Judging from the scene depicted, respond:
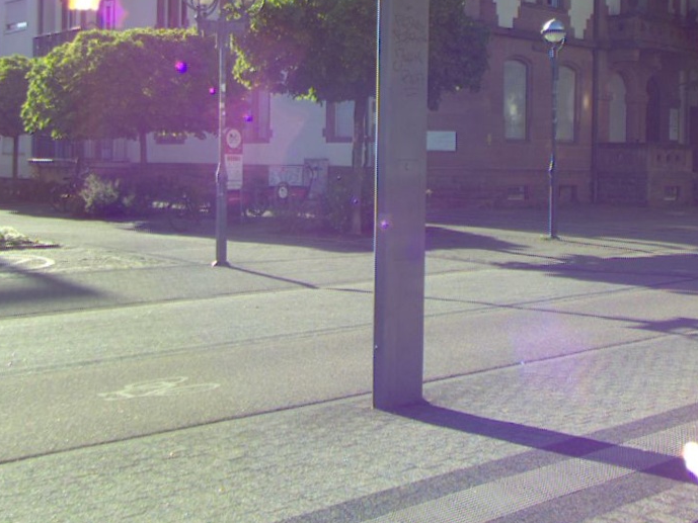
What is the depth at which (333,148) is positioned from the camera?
2897cm

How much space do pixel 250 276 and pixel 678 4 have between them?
25.3 m

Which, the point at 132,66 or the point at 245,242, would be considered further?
the point at 132,66

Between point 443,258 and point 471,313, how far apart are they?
5945 millimetres

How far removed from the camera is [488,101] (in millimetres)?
27093

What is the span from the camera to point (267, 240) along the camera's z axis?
668 inches

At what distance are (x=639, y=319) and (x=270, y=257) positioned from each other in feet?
22.4

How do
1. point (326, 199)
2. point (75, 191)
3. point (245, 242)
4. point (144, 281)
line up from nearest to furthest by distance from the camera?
point (144, 281) → point (245, 242) → point (326, 199) → point (75, 191)

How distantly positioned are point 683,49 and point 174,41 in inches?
676

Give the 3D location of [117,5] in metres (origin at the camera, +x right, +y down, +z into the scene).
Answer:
(-8.92, -9.45, 37.70)

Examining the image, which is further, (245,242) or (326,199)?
(326,199)

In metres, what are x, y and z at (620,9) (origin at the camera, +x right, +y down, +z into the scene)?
(8.18, -7.34, 30.08)

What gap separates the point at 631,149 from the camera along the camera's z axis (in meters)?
29.8

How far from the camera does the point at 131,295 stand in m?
10.6

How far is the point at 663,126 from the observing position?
3330 centimetres

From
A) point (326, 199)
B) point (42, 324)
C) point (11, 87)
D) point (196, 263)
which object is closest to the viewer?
point (42, 324)

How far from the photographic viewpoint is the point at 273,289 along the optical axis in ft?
37.4

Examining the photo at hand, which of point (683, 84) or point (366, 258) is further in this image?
point (683, 84)

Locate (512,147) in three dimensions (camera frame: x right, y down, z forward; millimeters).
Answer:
(4506, -3068, 27907)

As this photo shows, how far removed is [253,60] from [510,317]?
1060 cm

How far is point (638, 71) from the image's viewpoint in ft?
104

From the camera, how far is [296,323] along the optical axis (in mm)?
8277

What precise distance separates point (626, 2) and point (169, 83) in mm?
15417
